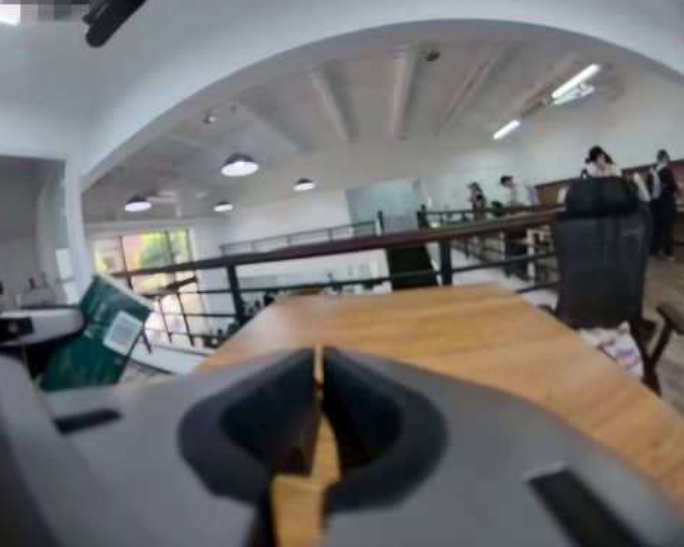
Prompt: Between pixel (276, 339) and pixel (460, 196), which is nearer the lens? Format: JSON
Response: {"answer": "pixel (276, 339)"}

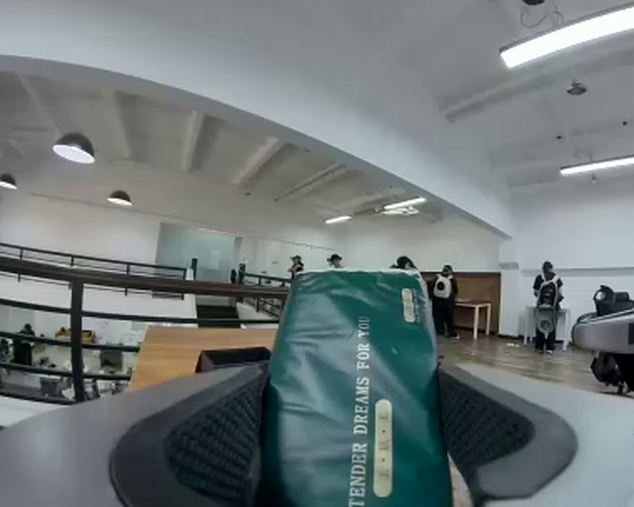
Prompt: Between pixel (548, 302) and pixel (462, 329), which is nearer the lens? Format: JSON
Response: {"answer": "pixel (548, 302)"}

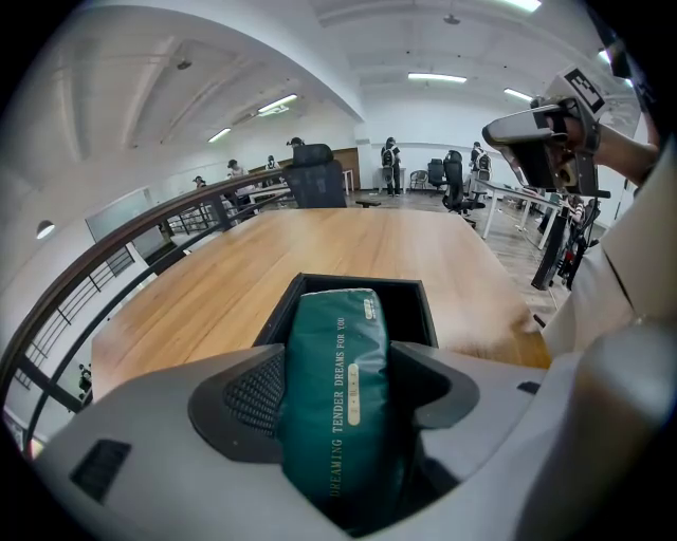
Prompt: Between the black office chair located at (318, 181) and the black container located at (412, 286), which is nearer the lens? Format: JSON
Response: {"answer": "black container"}

